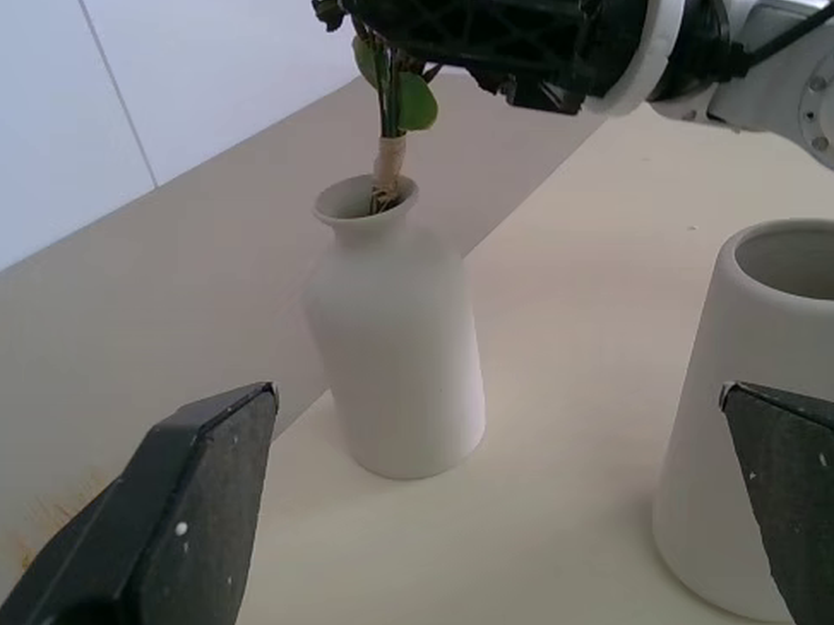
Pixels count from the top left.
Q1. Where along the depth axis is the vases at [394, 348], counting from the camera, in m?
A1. It's about 0.307 m away.

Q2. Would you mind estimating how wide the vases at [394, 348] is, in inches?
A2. Close to 3.0 in.

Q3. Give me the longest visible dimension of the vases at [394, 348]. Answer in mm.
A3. Approximately 154 mm.

